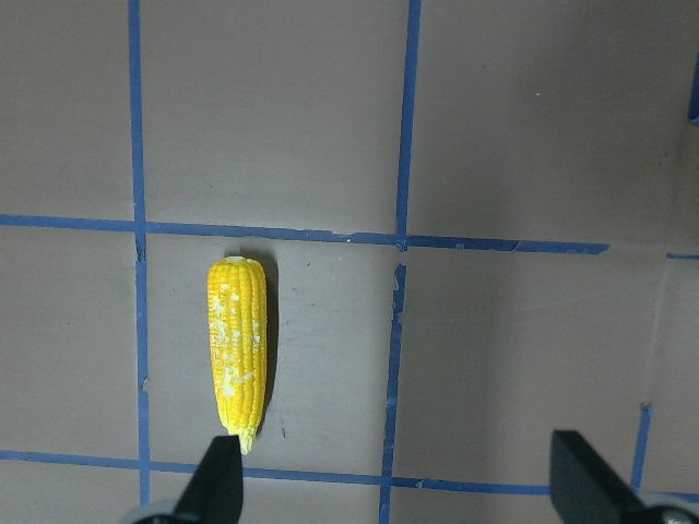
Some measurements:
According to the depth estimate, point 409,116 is 437 mm from the camera.
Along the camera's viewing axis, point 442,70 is 429 mm out.
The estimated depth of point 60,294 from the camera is 475 mm.
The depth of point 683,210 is 442 mm.
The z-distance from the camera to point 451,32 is 424 mm.
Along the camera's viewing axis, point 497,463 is 489 mm out.
